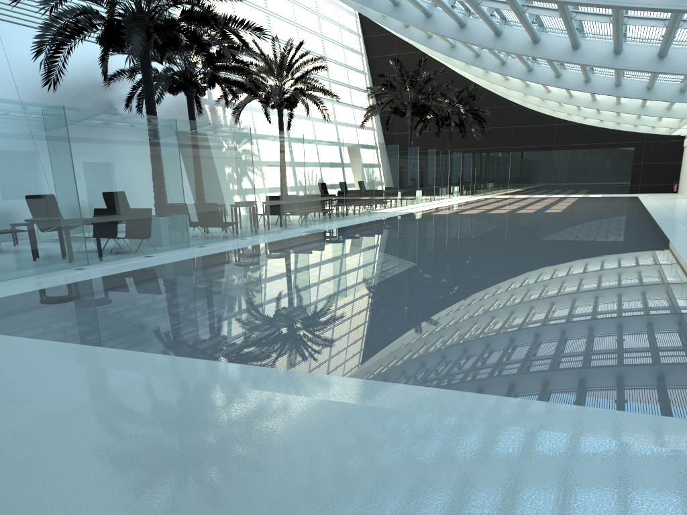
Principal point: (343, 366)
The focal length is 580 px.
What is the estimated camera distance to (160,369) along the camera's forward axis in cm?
470

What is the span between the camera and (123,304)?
7305 mm

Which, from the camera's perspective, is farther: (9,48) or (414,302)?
(9,48)

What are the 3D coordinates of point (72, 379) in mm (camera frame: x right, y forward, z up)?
(-2048, 4414, -103)

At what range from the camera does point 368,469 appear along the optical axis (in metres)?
2.96

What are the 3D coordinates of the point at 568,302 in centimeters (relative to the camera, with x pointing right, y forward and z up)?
(263, 684, 75)

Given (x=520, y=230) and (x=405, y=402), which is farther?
(x=520, y=230)

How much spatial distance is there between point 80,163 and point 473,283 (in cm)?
705

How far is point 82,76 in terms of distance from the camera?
59.5ft

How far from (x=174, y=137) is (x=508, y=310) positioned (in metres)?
8.83

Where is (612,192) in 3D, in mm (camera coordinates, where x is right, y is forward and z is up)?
(16239, 35263, 10506)

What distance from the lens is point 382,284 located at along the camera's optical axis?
822 centimetres

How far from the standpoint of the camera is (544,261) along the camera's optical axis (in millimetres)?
9937

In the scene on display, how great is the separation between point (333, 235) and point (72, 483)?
13.0m

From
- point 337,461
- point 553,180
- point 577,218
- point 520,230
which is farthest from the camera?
point 553,180

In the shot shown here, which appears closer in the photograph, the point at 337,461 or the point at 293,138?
the point at 337,461

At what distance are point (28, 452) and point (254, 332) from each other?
2830 millimetres

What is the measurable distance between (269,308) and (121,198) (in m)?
5.84

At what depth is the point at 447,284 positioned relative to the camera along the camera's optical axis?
26.6 feet

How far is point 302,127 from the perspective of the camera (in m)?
30.6

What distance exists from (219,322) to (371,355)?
2.07m

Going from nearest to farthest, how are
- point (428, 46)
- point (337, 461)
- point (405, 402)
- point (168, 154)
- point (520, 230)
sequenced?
1. point (337, 461)
2. point (405, 402)
3. point (168, 154)
4. point (520, 230)
5. point (428, 46)

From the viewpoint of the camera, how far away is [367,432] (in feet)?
11.1
